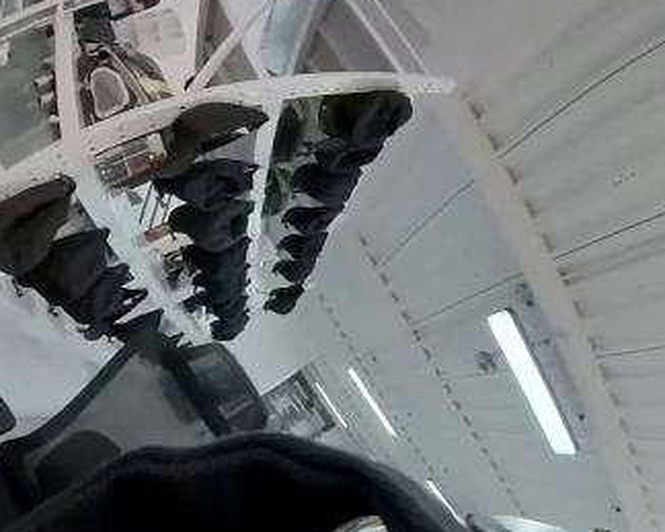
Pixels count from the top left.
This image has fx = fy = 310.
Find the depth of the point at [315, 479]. Roughly 2.9 inches.
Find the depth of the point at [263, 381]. Roughly 215.5 inches.
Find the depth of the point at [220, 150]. Roughly 36.5 inches.
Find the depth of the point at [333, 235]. Roughly 155.1 inches.
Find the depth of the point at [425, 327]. Roughly 126.1 inches.
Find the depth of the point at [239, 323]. Roughly 83.7 inches.
